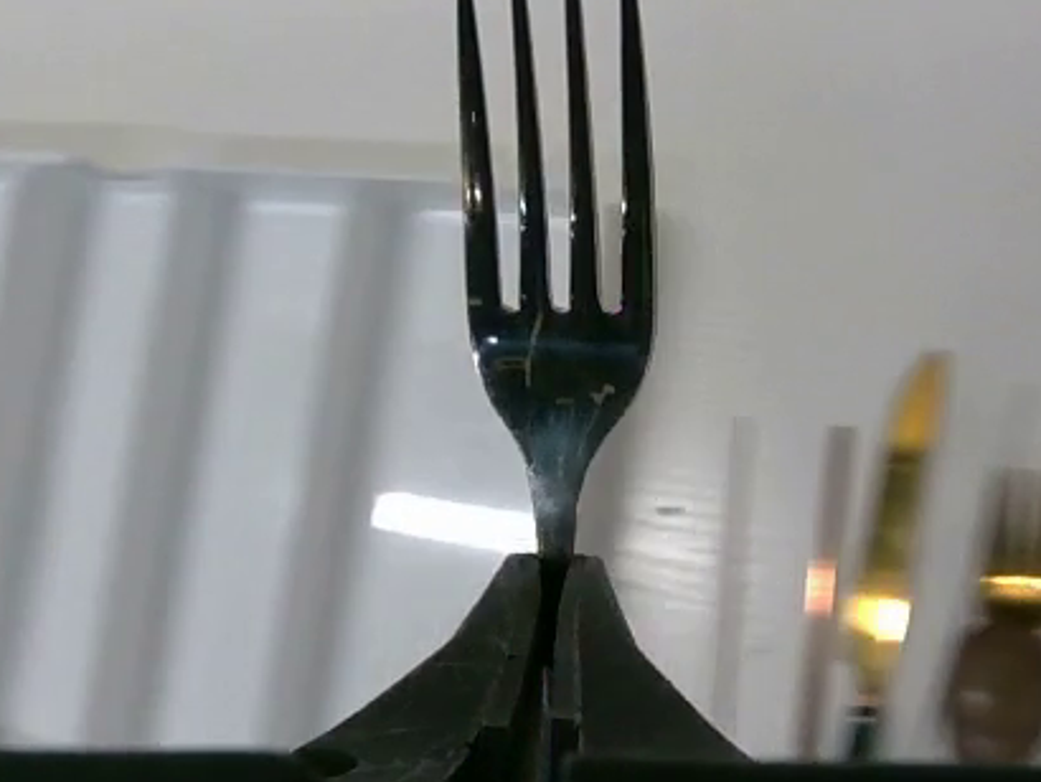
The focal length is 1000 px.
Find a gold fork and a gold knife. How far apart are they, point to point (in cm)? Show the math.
Gold fork: at (999, 709), depth ≈ 29.7 cm
Gold knife: at (874, 615), depth ≈ 32.4 cm
Difference across the image ≈ 3.8 cm
Depth difference = 32.4 - 29.7 = 2.7 cm
Total distance = √(difference across the image² + depth difference²) = √(3.8² + 2.7²) = 4.7 cm
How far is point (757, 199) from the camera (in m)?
0.348
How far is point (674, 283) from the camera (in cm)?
35.6
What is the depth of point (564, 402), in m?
0.140
